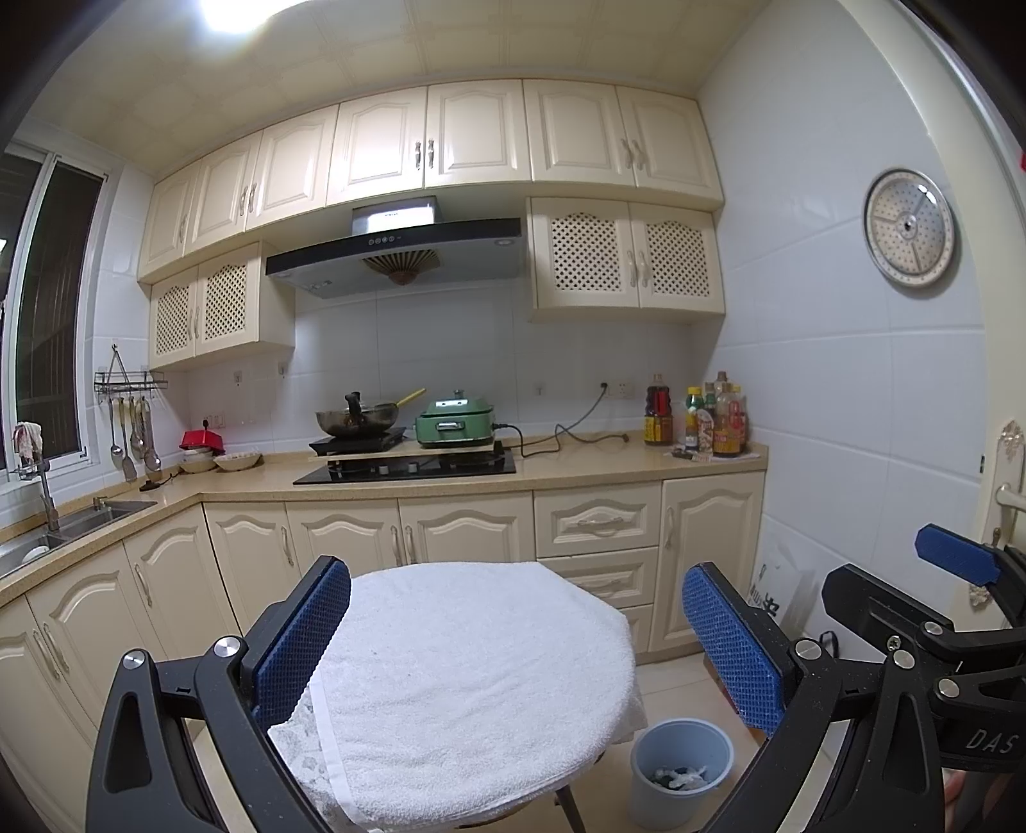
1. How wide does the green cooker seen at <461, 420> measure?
The green cooker seen at <461, 420> has a width of 162 mm.
